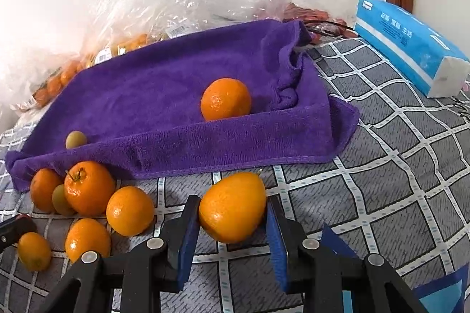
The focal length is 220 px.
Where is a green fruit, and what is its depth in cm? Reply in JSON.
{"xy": [62, 206], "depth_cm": 14.0}
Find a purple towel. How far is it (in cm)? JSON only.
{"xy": [135, 106], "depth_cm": 23.3}
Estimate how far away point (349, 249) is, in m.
0.099
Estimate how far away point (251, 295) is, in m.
0.096
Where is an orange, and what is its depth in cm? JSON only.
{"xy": [227, 98], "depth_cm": 15.4}
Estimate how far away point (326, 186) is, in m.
0.128
